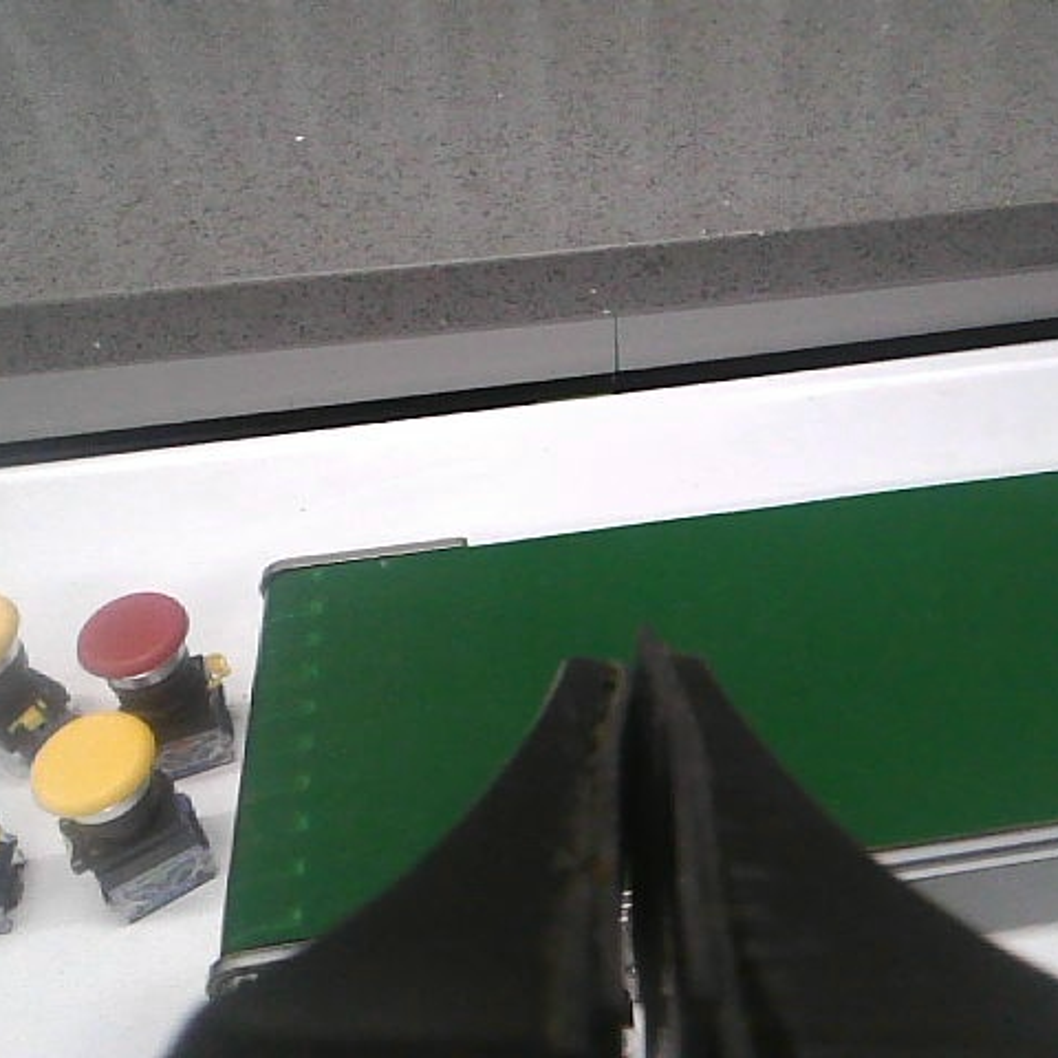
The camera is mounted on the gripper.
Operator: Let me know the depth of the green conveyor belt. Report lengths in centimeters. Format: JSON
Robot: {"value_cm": 38.0}
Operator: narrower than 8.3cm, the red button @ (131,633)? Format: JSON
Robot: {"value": true}
